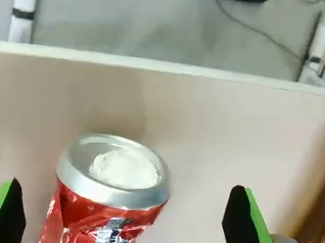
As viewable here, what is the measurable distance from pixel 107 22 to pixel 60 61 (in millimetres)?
874

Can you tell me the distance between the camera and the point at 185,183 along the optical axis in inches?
7.97

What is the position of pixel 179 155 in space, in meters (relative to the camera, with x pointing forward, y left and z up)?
(0.193, -0.009, -0.018)

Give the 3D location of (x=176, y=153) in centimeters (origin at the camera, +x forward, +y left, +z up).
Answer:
(19.1, -0.7, -1.7)

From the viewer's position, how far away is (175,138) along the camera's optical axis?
186mm

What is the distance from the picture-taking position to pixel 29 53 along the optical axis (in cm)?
14.9

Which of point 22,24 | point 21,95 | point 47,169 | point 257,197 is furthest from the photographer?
point 22,24

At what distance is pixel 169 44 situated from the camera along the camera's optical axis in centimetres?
105.9

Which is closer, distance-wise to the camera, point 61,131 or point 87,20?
point 61,131

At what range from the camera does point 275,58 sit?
117.3 centimetres

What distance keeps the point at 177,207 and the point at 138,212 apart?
0.07 m

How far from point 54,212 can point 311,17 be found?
3.929 feet

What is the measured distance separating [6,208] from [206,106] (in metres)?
0.11

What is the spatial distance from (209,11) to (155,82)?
0.94m

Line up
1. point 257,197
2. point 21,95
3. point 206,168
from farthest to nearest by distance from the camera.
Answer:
point 257,197
point 206,168
point 21,95

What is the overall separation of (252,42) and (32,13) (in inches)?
26.21

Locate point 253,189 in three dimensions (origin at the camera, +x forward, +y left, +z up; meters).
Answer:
(0.220, -0.056, -0.041)

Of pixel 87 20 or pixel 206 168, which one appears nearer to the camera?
pixel 206 168

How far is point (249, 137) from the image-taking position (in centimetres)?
19.9

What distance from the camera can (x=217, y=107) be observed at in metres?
0.18

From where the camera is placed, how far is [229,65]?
44.81 inches

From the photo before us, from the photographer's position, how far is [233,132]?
7.66 inches

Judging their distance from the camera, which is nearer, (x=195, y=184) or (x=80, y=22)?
(x=195, y=184)
